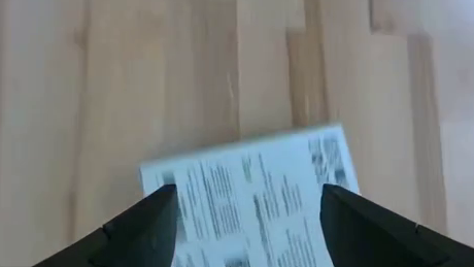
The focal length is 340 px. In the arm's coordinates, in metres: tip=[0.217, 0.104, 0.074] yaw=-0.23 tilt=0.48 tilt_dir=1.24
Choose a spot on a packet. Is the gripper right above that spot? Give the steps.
Packet: pixel (251, 223)
Where the gripper would land: (236, 194)
Error right in the image ≈ 0.009 m
Error up in the image ≈ -0.015 m
Image right, in the arm's axes = (cos(yaw), sin(yaw)) = (cos(-0.23), sin(-0.23)) = (0.974, -0.228)
Image up, in the arm's axes = (-sin(yaw), cos(yaw)) = (0.228, 0.974)
Move = error right × image right + error up × image up = 0.009 × (0.974, -0.228) + (-0.015) × (0.228, 0.974) = (0.005, -0.017) m
Target = tip + move = (0.217, 0.104) + (0.005, -0.017) = (0.222, 0.087) m
Distance to move = √(0.005² + (-0.017)²) = 0.018 m
Lined up (within 0.02 m)? 0.018 < 0.02, so yes
